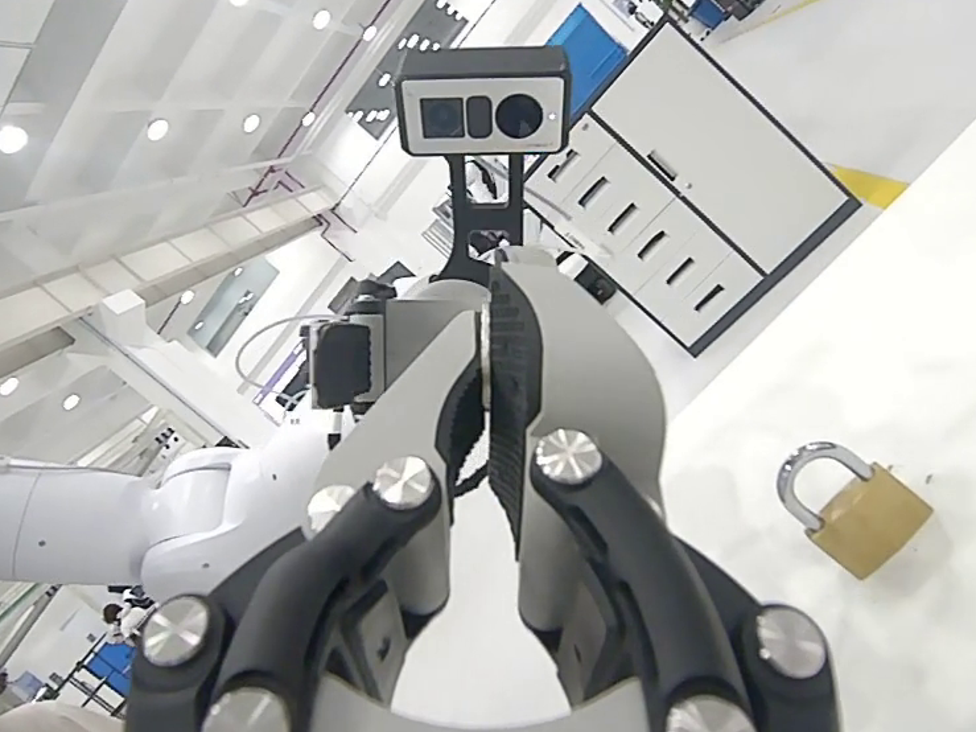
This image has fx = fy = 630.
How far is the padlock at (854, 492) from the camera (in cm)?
28.1
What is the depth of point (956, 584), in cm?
23.7
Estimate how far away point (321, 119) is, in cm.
645.6
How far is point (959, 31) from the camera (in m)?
2.40
